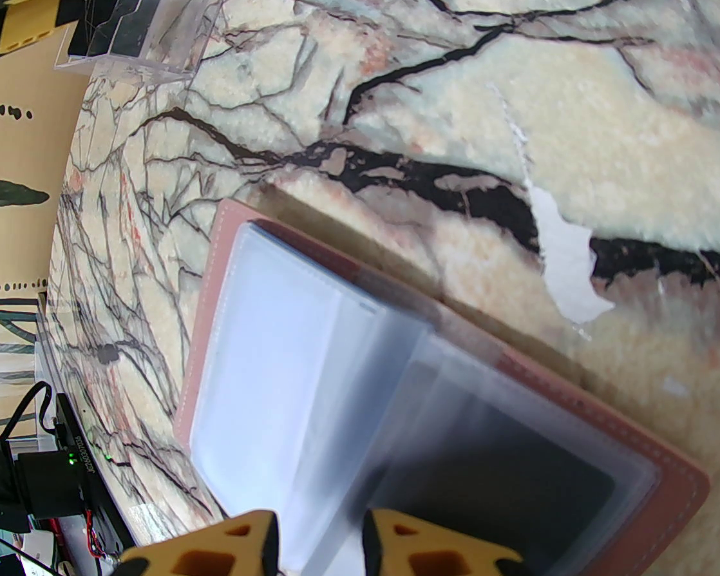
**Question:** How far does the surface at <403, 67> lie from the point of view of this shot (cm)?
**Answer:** 10.8 cm

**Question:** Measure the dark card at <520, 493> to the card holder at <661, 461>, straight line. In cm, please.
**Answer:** 3.2 cm

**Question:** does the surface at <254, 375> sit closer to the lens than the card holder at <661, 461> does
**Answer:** no

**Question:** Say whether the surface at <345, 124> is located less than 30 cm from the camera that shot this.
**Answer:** yes

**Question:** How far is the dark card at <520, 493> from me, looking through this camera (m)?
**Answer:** 0.079 m

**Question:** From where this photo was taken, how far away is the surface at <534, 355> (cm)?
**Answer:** 8.6 cm

